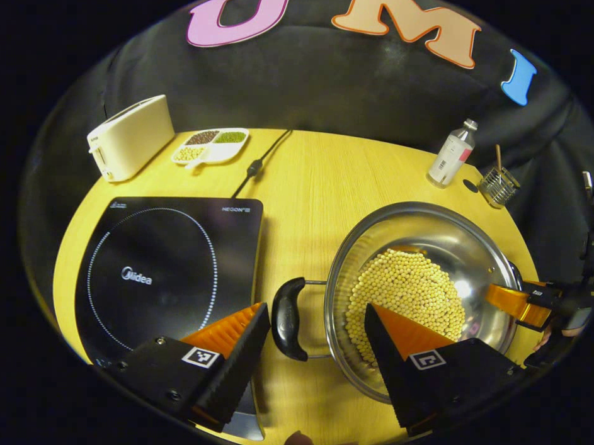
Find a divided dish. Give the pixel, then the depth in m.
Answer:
[210,145], 0.381 m

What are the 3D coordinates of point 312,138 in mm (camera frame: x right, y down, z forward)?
(31, -225, 438)

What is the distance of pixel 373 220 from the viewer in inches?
7.69

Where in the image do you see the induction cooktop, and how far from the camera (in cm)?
(167, 265), 17.5 cm

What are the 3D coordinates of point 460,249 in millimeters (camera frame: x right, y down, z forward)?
(224, 43, 208)

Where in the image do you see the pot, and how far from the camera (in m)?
(419, 290), 0.209 m

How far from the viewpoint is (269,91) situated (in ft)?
1.212

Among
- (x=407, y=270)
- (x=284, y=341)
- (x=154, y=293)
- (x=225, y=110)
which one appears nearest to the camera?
(x=284, y=341)

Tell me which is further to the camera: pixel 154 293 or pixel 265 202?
pixel 265 202

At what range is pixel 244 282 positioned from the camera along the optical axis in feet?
0.576

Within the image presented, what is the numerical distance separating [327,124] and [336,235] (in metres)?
0.344

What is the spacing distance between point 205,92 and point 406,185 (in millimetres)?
537

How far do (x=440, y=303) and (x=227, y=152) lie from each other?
0.466 metres

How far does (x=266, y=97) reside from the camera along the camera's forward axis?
38.6 cm

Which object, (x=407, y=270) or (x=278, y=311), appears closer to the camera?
(x=278, y=311)

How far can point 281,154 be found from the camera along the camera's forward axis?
38.6 centimetres

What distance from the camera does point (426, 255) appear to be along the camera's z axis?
0.767 feet

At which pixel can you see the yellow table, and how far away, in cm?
(306, 183), 33.3 cm

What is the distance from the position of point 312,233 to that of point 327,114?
34.8 cm

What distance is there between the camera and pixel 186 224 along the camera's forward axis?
0.211 m

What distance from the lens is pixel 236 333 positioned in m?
0.102

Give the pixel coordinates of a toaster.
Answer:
(131, 138)
